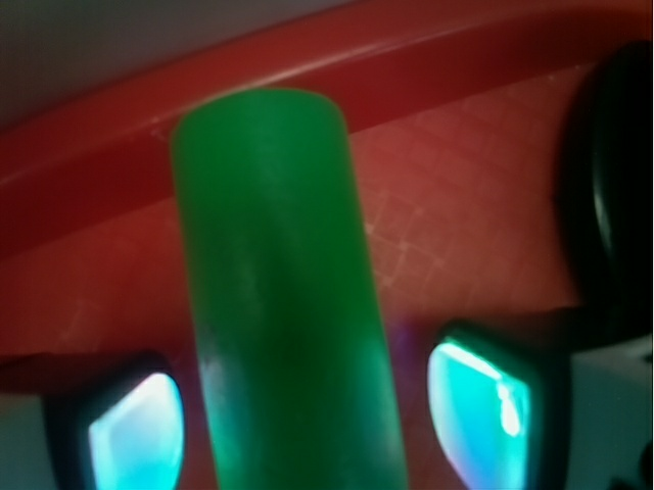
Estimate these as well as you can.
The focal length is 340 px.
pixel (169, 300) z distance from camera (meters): 0.075
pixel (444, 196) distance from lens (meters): 0.076
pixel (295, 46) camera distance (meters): 0.061
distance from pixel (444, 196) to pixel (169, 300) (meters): 0.067
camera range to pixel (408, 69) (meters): 0.066
